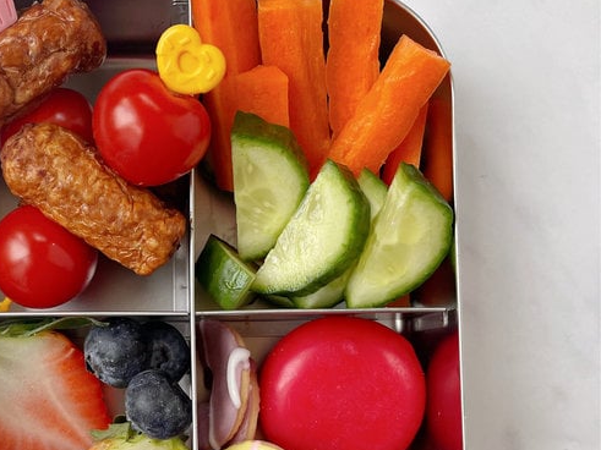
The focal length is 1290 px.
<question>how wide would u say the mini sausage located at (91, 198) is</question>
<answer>Looks like 17 mm.</answer>
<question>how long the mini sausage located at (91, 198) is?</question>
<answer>I'd put the mini sausage located at (91, 198) at 48 mm.</answer>
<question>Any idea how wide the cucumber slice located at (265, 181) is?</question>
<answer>18 mm</answer>
